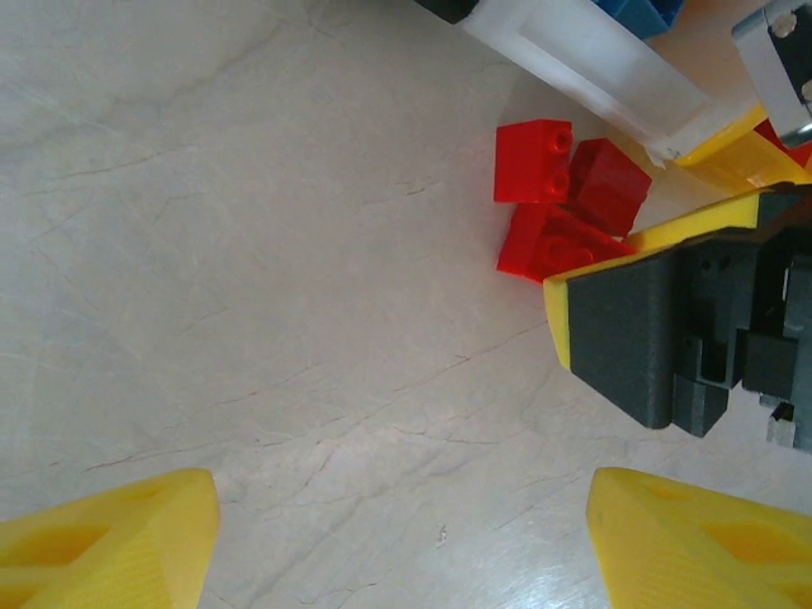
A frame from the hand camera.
State whether the white container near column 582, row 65 appears left or right of the gripper.
[1] left
[2] right
[2]
Please check if the fingers are aligned to the red legos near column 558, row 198 within 4 centimeters.
[1] No
[2] Yes
[1]
Tell me how far into the scene the red legos sits, measured from the camera.
[1] 19.8 centimeters
[2] 40.3 centimeters
[1]
